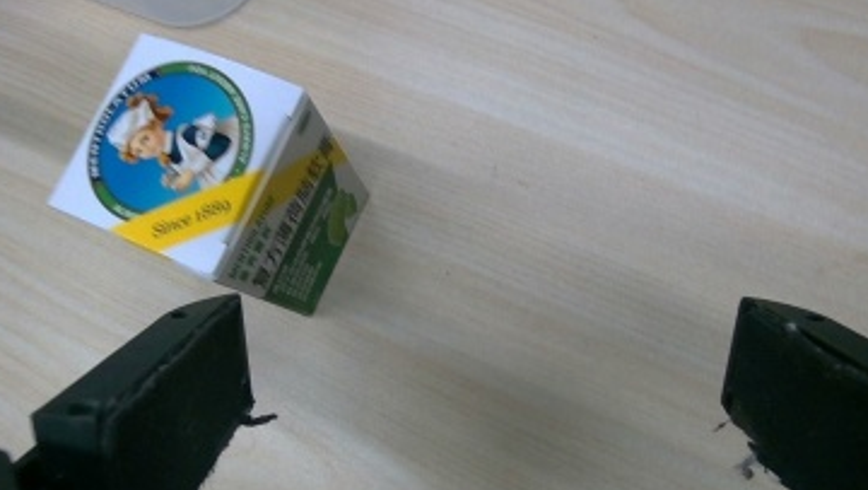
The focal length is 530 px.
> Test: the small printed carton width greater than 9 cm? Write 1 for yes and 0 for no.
0
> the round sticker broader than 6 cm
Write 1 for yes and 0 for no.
0
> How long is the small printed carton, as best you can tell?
around 7.4 cm
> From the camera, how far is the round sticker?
around 11.4 cm
